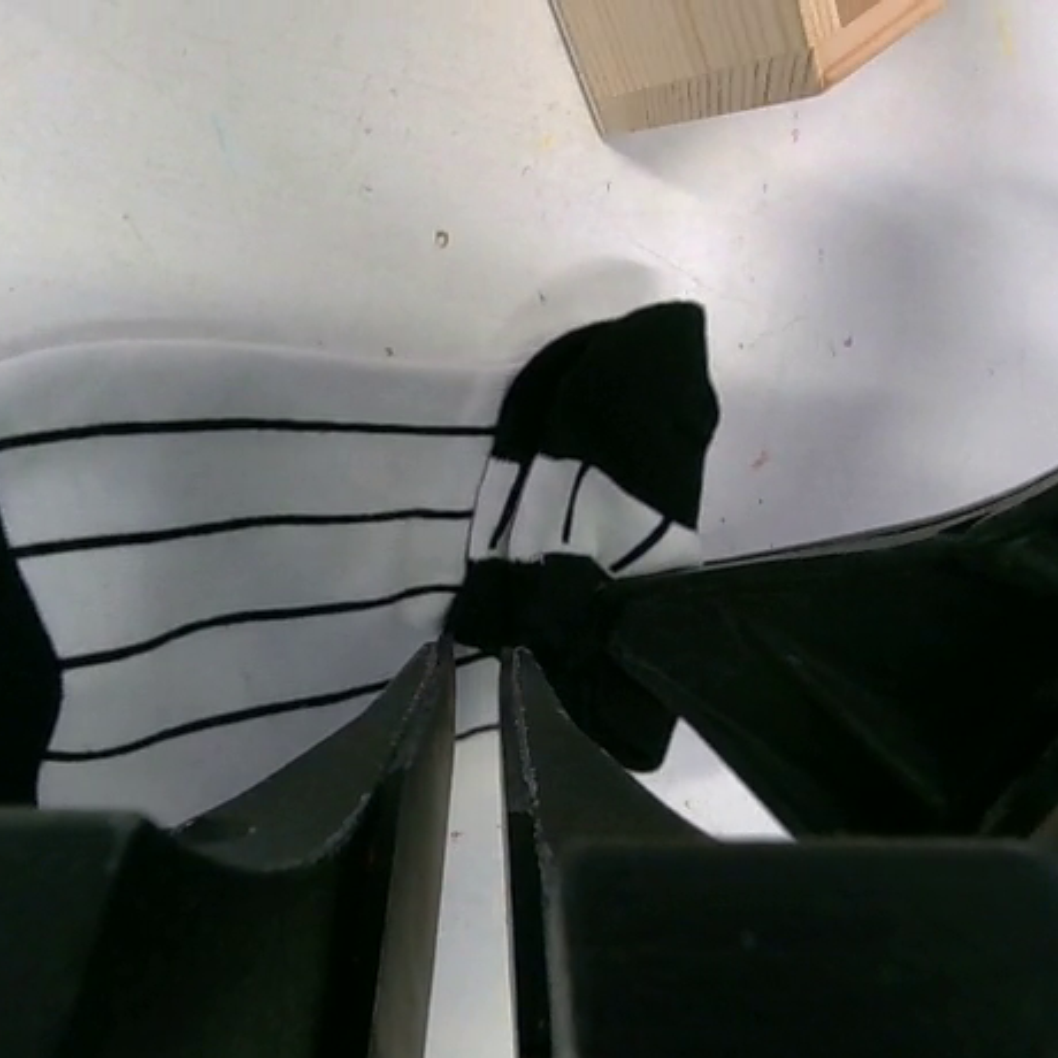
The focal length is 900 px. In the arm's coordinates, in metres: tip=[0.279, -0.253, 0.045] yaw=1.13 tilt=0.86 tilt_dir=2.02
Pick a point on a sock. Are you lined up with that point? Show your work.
Sock: at (129, 569)
Where the gripper would land, going straight down: (388, 617)
Error right in the picture ≈ -0.047 m
Error up in the picture ≈ 0.017 m
Picture right, in the arm's axes = (cos(yaw), sin(yaw)) = (cos(1.13), sin(1.13)) = (0.427, 0.904)
Picture up, in the arm's axes = (-sin(yaw), cos(yaw)) = (-0.904, 0.427)
Move = error right × picture right + error up × picture up = -0.047 × (0.427, 0.904) + 0.017 × (-0.904, 0.427) = (-0.035, -0.035) m
Target = tip + move = (0.279, -0.253) + (-0.035, -0.035) = (0.244, -0.288) m
Distance to move = √((-0.035)² + (-0.035)²) = 0.049 m
Lined up (within 0.02 m)? 0.049 ≥ 0.02, so no
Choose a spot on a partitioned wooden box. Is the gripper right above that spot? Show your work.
Partitioned wooden box: at (661, 63)
Where the gripper would land, going straight down: (388, 617)
Error right in the picture ≈ 0.043 m
Error up in the picture ≈ 0.100 m
Picture right, in the arm's axes = (cos(yaw), sin(yaw)) = (cos(1.13), sin(1.13)) = (0.427, 0.904)
Picture up, in the arm's axes = (-sin(yaw), cos(yaw)) = (-0.904, 0.427)
Move = error right × picture right + error up × picture up = 0.043 × (0.427, 0.904) + 0.100 × (-0.904, 0.427) = (-0.072, 0.082) m
Target = tip + move = (0.279, -0.253) + (-0.072, 0.082) = (0.207, -0.171) m
Distance to move = √((-0.072)² + 0.082²) = 0.109 m
Lined up (within 0.02 m)? 0.109 ≥ 0.02, so no
